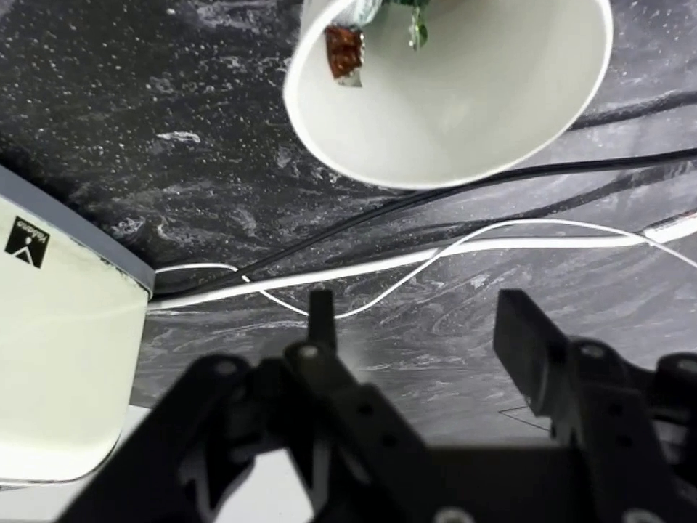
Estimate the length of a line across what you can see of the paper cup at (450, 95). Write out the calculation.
True size: about 9.0 cm
Opposite edges: (282, 95), (594, 95)
Size in the image = 594 - 282 = 312 px
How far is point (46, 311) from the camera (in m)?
0.331
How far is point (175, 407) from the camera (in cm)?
10.3
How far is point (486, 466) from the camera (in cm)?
9.0
